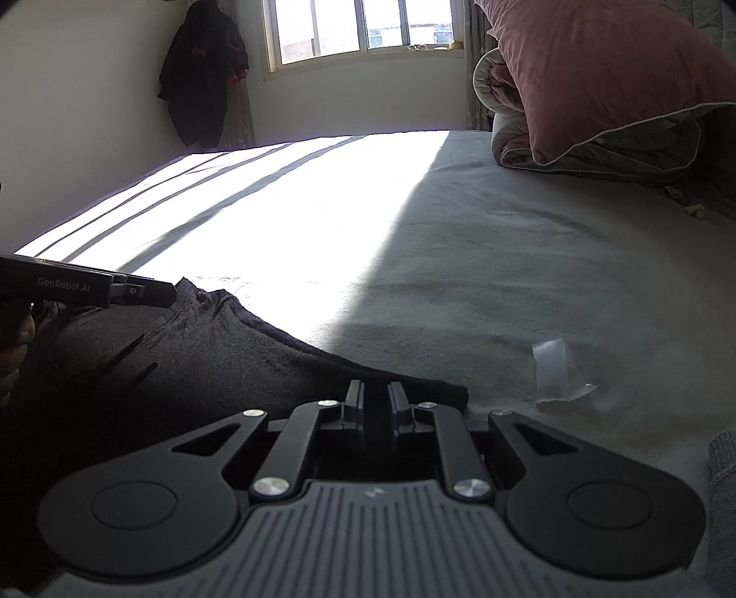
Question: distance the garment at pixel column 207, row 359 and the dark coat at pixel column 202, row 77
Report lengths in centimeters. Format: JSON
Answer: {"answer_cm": 244.0}

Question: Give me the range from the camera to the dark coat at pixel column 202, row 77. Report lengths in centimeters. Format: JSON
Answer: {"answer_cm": 172.2}

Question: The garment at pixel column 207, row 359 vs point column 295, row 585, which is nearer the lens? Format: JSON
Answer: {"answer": "point column 295, row 585"}

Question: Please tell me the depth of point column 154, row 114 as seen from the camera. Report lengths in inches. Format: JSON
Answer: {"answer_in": 69.1}

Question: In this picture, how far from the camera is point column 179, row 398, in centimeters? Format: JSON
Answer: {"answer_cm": 16.3}

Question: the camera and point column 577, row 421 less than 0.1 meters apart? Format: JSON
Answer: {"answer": false}

